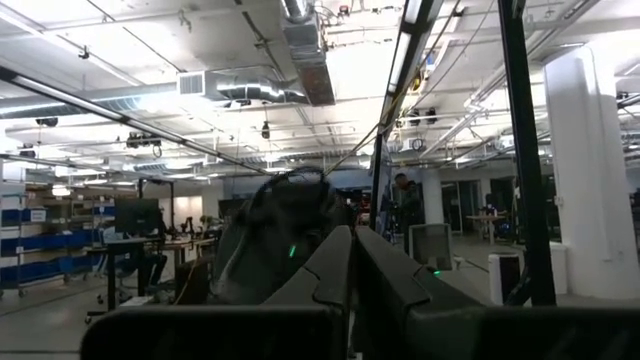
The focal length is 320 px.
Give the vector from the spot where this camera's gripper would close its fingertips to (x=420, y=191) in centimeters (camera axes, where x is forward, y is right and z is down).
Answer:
(515.7, 157.7, 11.9)

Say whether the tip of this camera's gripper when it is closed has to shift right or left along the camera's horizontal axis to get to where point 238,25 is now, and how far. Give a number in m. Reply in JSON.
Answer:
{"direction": "left", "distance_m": 0.829}

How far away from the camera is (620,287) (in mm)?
3397

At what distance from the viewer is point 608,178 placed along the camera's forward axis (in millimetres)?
3431

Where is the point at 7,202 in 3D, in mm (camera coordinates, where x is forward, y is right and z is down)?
(4880, -4800, 297)

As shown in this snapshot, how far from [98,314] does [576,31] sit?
6.393m

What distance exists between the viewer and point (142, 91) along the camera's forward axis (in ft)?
12.596

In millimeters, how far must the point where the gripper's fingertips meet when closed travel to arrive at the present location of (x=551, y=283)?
756

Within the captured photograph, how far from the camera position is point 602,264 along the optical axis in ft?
11.293

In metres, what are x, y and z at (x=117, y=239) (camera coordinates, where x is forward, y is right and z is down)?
(4.052, -2.591, 0.713)

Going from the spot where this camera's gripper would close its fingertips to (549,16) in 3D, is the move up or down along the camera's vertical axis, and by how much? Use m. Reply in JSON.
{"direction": "up", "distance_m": 1.556}

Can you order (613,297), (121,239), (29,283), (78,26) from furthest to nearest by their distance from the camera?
1. (29,283)
2. (121,239)
3. (613,297)
4. (78,26)

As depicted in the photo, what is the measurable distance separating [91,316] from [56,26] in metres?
3.276

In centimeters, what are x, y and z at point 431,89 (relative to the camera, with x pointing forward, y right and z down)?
(433.3, 145.8, -125.5)

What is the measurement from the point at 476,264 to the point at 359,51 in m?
3.244

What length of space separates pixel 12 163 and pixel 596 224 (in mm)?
8064

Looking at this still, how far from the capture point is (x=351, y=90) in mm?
4338

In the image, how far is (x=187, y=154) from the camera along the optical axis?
19.075 ft

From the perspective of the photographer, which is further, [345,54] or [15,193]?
[15,193]

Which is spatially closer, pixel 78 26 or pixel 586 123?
pixel 78 26

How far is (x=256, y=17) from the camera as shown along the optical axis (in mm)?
3018

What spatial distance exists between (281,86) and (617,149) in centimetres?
378.9

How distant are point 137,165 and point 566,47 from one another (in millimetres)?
6506

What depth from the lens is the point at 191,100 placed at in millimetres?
3822

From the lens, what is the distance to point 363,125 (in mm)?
5697

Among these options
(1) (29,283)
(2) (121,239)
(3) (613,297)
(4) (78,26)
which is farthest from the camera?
(1) (29,283)

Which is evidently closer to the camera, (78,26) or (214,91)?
(78,26)
